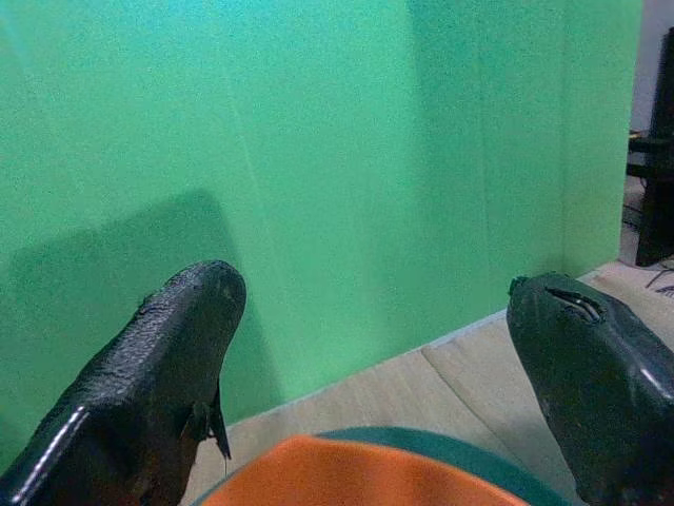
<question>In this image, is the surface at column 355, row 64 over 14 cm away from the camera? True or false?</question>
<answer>true</answer>
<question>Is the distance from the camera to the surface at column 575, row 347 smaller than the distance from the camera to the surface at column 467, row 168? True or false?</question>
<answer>true</answer>
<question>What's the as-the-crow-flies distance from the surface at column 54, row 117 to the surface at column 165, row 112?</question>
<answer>6.1 cm</answer>
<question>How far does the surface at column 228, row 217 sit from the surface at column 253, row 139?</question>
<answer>5.7 cm</answer>
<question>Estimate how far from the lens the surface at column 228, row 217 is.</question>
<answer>30.2 cm</answer>
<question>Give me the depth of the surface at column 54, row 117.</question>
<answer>24.7 cm</answer>
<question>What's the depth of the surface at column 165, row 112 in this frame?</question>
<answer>26.7 cm</answer>
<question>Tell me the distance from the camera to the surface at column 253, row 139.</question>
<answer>29.0 cm</answer>
